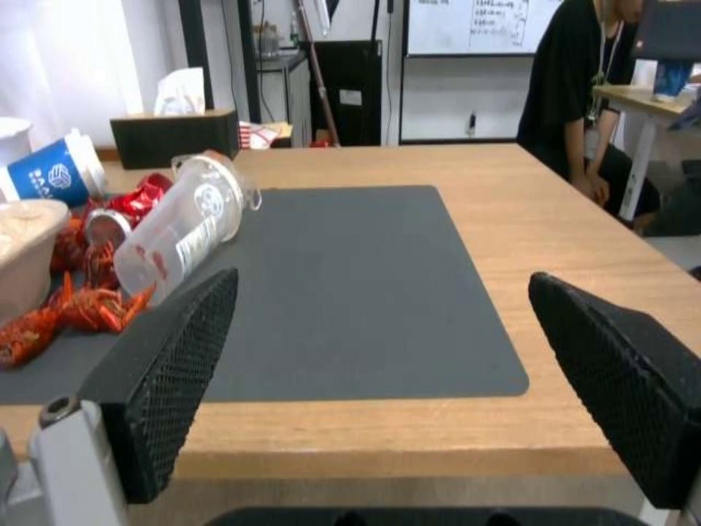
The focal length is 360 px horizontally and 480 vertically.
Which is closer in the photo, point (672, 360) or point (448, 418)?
point (672, 360)

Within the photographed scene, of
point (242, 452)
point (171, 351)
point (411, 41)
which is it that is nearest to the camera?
point (171, 351)

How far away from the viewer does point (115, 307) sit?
13.04 inches

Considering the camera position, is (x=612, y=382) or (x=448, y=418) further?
(x=448, y=418)

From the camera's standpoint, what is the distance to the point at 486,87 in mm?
2753

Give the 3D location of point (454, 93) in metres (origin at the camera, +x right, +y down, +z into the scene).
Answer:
(0.802, -0.995, 2.766)

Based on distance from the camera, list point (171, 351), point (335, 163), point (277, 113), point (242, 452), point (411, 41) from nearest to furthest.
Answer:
point (171, 351) < point (242, 452) < point (335, 163) < point (277, 113) < point (411, 41)

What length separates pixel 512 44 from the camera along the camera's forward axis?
2414mm

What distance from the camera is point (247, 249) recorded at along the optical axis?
0.443 metres

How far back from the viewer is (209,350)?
9.3 centimetres

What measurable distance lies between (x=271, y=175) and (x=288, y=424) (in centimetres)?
48.0

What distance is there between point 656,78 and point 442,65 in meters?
1.748

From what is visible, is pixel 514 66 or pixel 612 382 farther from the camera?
pixel 514 66

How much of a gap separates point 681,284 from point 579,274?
0.295 ft

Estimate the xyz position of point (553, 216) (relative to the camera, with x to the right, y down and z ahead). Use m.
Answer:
(0.273, -0.047, 0.477)

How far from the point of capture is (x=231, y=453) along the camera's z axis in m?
0.230

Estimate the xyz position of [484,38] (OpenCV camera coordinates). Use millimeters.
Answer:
(898, -1141, 2391)

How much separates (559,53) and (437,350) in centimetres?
164.6

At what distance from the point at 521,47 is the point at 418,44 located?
0.714 metres

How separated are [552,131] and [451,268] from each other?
1532mm

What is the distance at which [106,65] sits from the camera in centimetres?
71.9

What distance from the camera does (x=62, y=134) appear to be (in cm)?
80.5

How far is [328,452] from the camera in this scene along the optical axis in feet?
0.749
